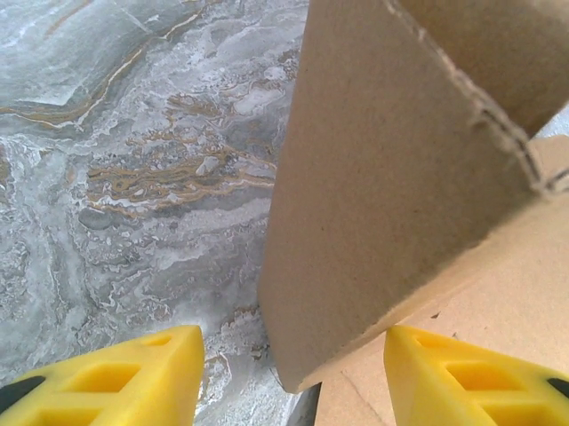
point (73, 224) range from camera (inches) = 6.7
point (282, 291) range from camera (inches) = 5.4
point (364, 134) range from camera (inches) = 2.5
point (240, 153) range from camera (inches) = 8.5
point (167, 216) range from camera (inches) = 7.3
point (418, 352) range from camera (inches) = 2.9
